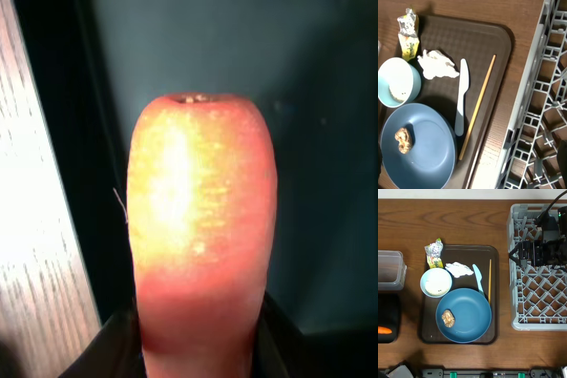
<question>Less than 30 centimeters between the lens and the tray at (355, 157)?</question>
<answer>Yes</answer>
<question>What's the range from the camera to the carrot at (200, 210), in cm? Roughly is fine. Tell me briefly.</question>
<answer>7 centimeters or so.</answer>
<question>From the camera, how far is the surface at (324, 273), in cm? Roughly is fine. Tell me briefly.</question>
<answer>The depth is 18 centimeters.</answer>
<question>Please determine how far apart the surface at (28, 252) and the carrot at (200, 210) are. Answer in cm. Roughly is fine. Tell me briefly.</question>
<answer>I'd say 14 centimeters.</answer>
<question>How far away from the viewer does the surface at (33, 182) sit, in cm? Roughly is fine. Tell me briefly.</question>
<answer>That's 17 centimeters.</answer>
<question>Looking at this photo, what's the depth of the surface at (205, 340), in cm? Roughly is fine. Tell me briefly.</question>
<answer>8 centimeters, roughly.</answer>
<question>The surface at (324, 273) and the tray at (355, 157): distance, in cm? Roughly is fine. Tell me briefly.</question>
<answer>~6 centimeters</answer>
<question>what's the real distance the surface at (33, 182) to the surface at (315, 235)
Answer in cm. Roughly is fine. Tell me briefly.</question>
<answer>About 14 centimeters apart.</answer>
